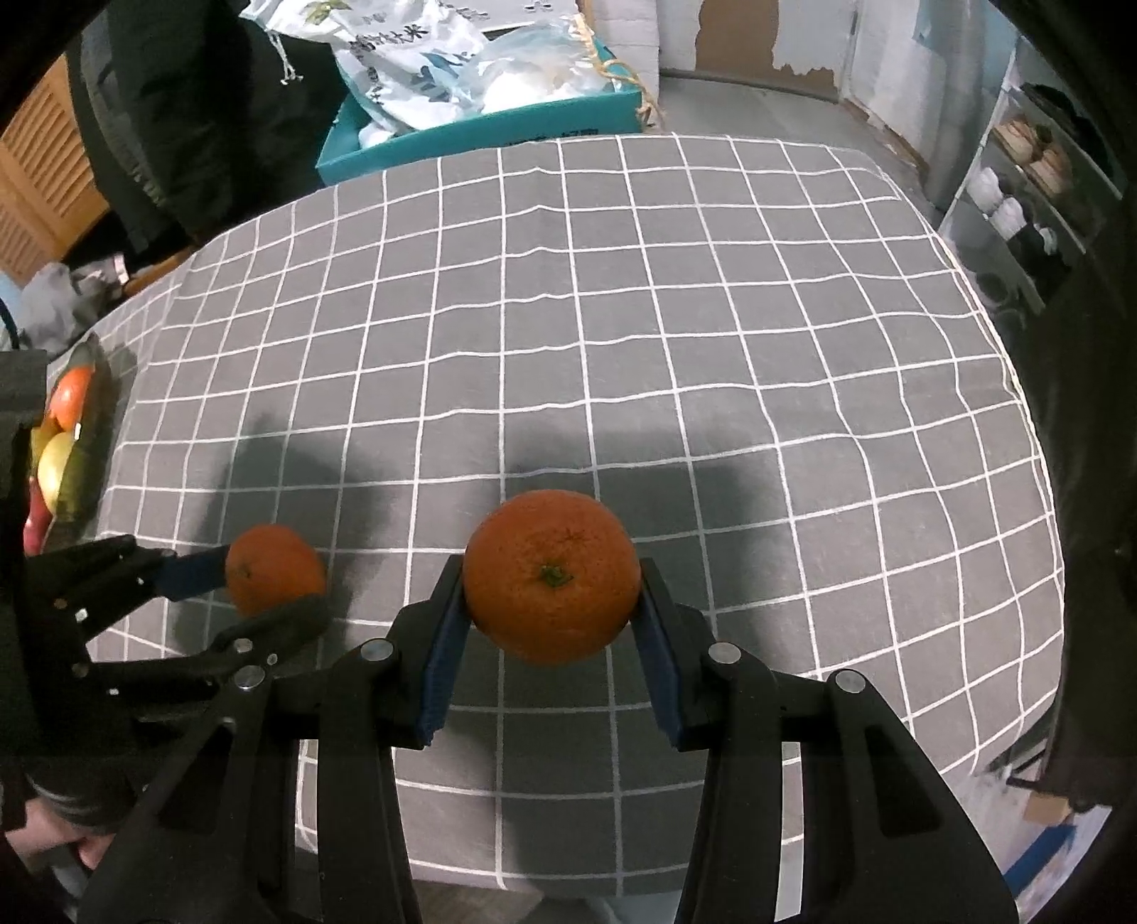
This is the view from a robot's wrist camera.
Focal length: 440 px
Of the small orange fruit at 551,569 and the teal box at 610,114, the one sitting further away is the teal box.
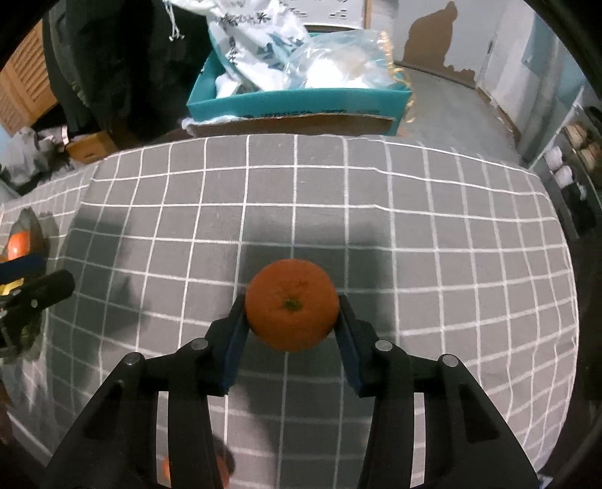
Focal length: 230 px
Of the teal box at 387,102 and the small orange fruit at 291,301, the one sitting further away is the teal box.
